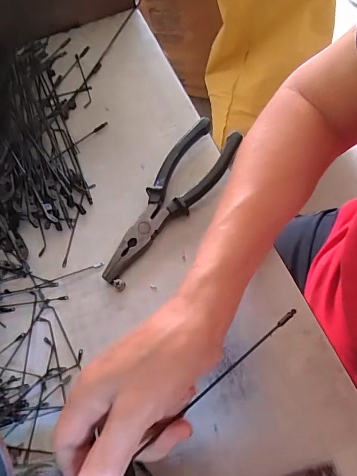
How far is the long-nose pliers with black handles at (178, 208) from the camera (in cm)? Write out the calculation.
Edge pixels: (234, 131), (111, 285)
True size ≈ 18.0 cm
Size in the image = √((234 - 111)² + (285 - 131)²) = 197 px
Focal length ≈ 390 px
Distance = focal length × true size / size in the image = 390 × 18.0 / 197 = 35.6 cm
